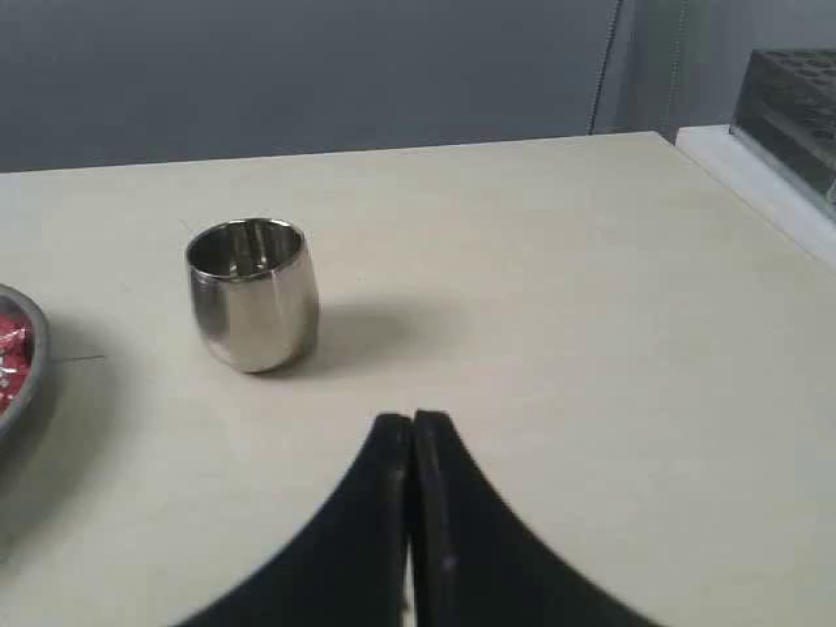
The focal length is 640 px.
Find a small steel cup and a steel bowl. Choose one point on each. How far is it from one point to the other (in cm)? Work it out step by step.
Small steel cup: pixel (280, 323), depth ≈ 36.5 cm
Steel bowl: pixel (21, 307), depth ≈ 38.6 cm
Difference across the image ≈ 15.7 cm
Depth difference = 38.6 − 36.5 = 2.1 cm
Straight-line distance = √(difference across the image² + depth difference²) = √(15.7² + 2.1²) = 15.8 cm
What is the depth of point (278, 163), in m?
0.635
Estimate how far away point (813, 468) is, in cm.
33.1
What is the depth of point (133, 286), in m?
0.464
